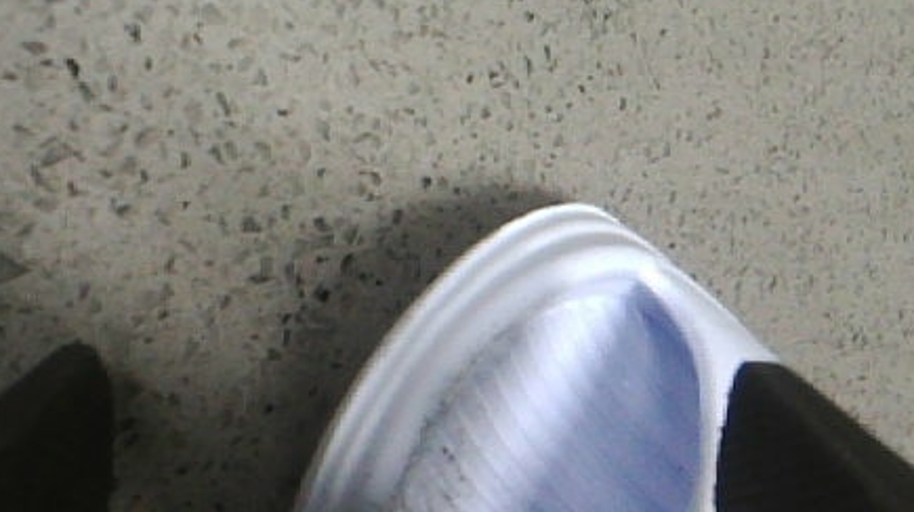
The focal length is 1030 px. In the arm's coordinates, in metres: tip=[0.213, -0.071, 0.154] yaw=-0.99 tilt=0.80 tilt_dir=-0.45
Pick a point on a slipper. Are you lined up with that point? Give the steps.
Slipper: pixel (532, 494)
Going straight down, the gripper lands at: (352, 405)
Gap right in the image: about 0.047 m
Gap up in the image: about -0.023 m
Image right, in the arm's axes = (cos(yaw), sin(yaw)) = (cos(-0.99), sin(-0.99)) = (0.549, -0.836)
Image up, in the arm's axes = (-sin(yaw), cos(yaw)) = (0.836, 0.549)
Move = gap right * image right + gap up * image up = 0.047 * (0.549, -0.836) + (-0.023) * (0.836, 0.549) = (0.007, -0.052) m
New position = tip + move = (0.213, -0.071) + (0.007, -0.052) = (0.220, -0.123) m
Length of the move = sqrt(0.007^2 + (-0.052)^2) = 0.052 m
Lined up (within 0.02 m)? 0.052 >= 0.02, so no
